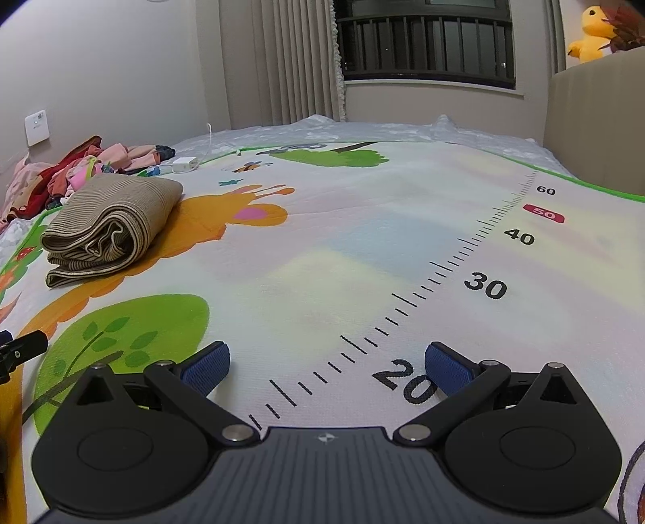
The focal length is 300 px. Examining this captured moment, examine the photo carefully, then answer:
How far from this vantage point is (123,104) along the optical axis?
1173 mm

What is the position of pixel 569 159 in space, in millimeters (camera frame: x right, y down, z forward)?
(678, -320, 593)

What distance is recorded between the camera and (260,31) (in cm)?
175.3

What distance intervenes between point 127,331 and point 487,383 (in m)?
0.213

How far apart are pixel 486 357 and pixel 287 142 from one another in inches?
31.44

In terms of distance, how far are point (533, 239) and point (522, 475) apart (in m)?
0.263

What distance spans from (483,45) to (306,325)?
2.232 meters

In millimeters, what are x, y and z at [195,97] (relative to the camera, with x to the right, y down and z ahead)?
(-859, -1147, 1578)

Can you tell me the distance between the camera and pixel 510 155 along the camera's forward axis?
60.7cm

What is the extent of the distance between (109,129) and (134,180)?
141.1cm

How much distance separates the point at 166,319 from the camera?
0.183 meters

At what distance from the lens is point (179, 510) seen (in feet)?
0.105

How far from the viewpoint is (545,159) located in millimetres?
603

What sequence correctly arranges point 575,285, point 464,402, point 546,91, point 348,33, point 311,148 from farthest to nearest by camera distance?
1. point 348,33
2. point 546,91
3. point 311,148
4. point 575,285
5. point 464,402

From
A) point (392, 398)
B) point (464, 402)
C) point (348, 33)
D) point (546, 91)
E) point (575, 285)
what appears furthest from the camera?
point (348, 33)

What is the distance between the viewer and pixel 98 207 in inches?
9.92

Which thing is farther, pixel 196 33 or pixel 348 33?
pixel 348 33

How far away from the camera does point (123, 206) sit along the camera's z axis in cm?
23.8

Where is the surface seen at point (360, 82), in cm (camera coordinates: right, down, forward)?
(24.0, -136.0, 182.4)

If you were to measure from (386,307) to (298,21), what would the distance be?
2372 mm

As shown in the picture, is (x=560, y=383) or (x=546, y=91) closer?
(x=560, y=383)

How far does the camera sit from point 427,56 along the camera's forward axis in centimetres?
159.0

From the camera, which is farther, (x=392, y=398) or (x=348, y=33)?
(x=348, y=33)
